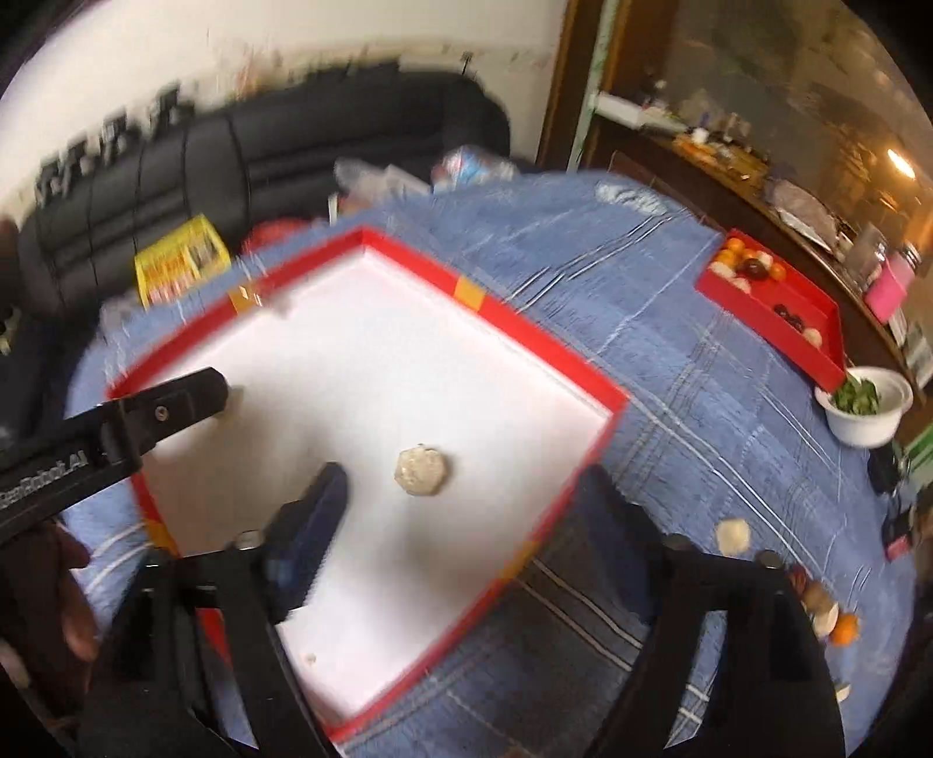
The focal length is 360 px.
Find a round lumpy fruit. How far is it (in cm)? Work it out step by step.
Position in the image: (421, 471)
Edges: (395, 466), (448, 476)
Apparent size = sqrt((448 - 395)^2 + (476 - 466)^2) = 54 px
Actual size: about 2.8 cm
Depth = focal length * actual size / apparent size = 360 * 2.8 / 54 = 18.7 cm
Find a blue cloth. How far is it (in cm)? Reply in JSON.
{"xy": [671, 350], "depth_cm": 27.8}
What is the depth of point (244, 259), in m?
0.29
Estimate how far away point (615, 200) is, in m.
0.46
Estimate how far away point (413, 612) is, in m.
0.15
